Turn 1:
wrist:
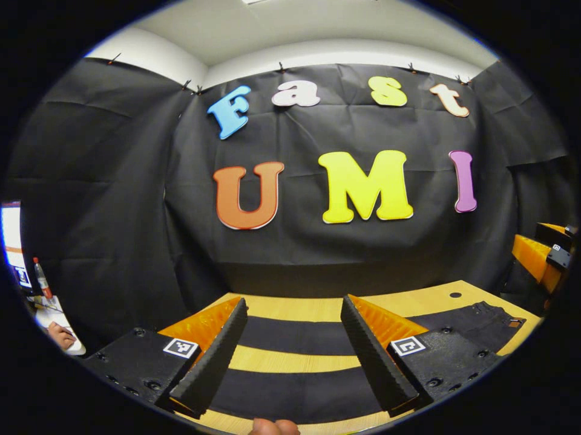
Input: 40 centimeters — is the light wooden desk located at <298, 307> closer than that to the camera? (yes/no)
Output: no
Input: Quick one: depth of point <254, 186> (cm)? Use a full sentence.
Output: The distance between the camera and point <254, 186> comes out to 79.1 centimeters.
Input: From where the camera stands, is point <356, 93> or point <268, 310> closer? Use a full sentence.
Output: Weighing point <356, 93> against point <268, 310> for camera distance, the nearer is point <268, 310>.
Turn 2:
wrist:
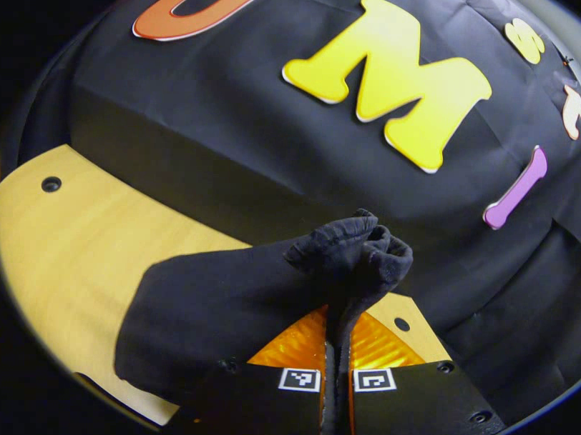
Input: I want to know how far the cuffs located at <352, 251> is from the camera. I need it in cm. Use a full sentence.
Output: The camera sees the cuffs located at <352, 251> at a depth of 9.9 centimeters.
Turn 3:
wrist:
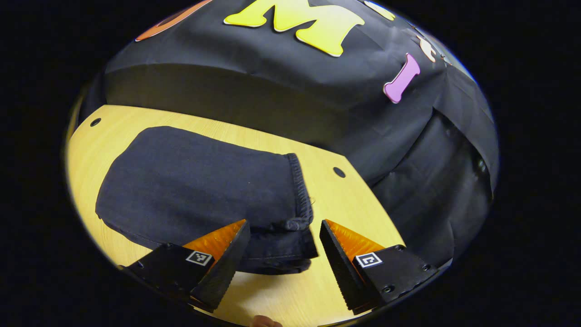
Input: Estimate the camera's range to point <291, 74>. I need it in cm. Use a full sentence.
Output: The estimated depth of point <291, 74> from the camera is 30.0 centimeters.
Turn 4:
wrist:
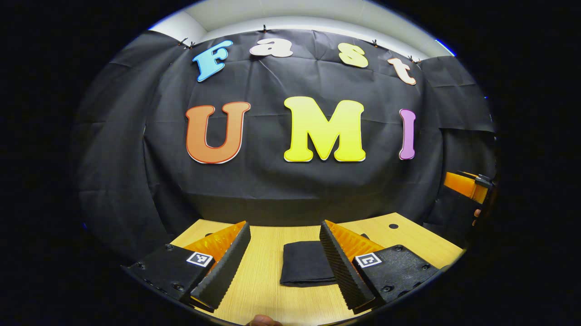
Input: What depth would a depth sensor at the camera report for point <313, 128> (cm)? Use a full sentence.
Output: From the lens, point <313, 128> is about 52.1 centimeters away.
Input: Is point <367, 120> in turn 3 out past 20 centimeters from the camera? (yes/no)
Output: yes
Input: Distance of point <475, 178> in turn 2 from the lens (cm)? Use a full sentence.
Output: Point <475, 178> in turn 2 has a depth from the camera of 38.5 centimeters.
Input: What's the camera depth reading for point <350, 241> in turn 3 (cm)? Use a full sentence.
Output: The image puts point <350, 241> in turn 3 at a depth of 9.4 centimeters.
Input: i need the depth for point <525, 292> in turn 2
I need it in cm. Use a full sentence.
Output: From the lens, point <525, 292> in turn 2 is about 40.3 centimeters away.
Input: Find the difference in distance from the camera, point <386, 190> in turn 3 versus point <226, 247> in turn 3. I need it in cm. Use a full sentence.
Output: The additional distance from the camera to point <386, 190> in turn 3, beyond point <226, 247> in turn 3, is 47.4 centimeters.
